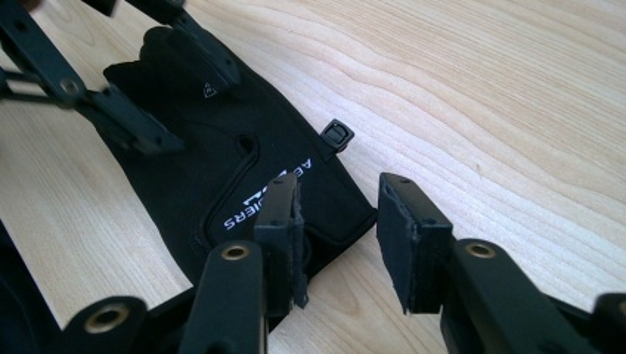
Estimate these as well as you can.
Query: What depth would a depth sensor at the camera report for the small black clip @ (337, 134)? Tell me briefly.
Result: Looks like 6.3 in.
Query: gripper aperture needed for the small black clip @ (337, 134)? Answer in a sentence.
Result: That'd be about 0.5 in.
